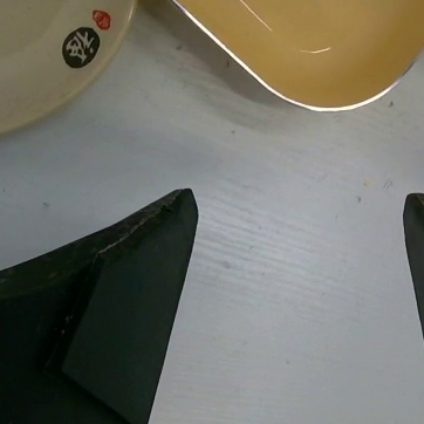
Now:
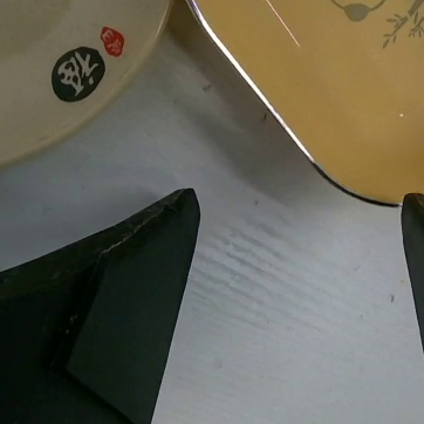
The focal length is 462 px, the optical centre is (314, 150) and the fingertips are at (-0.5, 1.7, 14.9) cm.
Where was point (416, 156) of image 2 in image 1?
[349, 73]
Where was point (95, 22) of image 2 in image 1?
[87, 8]
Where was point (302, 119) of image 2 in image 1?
[258, 61]
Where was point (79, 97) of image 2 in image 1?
[84, 63]
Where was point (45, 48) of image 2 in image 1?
[54, 33]
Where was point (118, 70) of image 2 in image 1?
[109, 39]
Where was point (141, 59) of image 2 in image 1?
[124, 28]
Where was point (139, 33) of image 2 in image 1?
[120, 10]
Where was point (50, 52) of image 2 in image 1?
[58, 34]
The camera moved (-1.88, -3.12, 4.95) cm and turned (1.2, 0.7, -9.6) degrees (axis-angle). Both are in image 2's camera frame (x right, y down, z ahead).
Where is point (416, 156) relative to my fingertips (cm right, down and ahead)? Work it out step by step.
In image 1: (349, 73)
Lens distortion: small
With the camera's turn undone = (349, 73) rotated by (-1.2, -0.7, 9.6) degrees = (355, 89)
Shift in y = 89 - 156 = -67 px
Pixels from centre = 89 - 150 = -61 px
Depth = (focal length * move down - pixels from centre * move ahead) / shift = (462 * (-3.12) - (-61) * 4.95) / (-67) = (-1441.44 - (-301.95)) / (-67) = -1139.49 / (-67) = 17.0 cm
Right of the camera = (x - centre x) * depth / focal length = (416 - 314) * 17.0 / 462 = 3.8 cm
Down from the camera = (y - centre y) * depth / focal length = (156 - 150) * 17.0 / 462 = 0.2 cm
From the fingertips = (right, down, depth) - fingertips = (3.8, 0.2, 17.0) - (-0.5, 1.7, 14.9) = (4.3, -1.5, 2.1) cm
Is that point where the fingertips would close? no
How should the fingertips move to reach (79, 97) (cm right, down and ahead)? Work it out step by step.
In image 1: (84, 63)
Lens distortion: small
With the camera's turn undone = (84, 63) rotated by (-1.2, -0.7, 9.6) degrees = (95, 35)
Shift in y = 35 - 97 = -62 px
Pixels from centre = 35 - 150 = -115 px
Depth = (focal length * move down - pixels from centre * move ahead) / shift = (462 * (-3.12) - (-115) * 4.95) / (-62) = (-1441.44 - (-569.25)) / (-62) = -872.19 / (-62) = 14.1 cm
Right of the camera = (x - centre x) * depth / focal length = (79 - 314) * 14.1 / 462 = -7.2 cm
Down from the camera = (y - centre y) * depth / focal length = (97 - 150) * 14.1 / 462 = -1.6 cm
From the fingertips = (right, down, depth) - fingertips = (-7.2, -1.6, 14.1) - (-0.5, 1.7, 14.9) = (-6.7, -3.3, -0.8) cm
Is that point where the fingertips would close? no
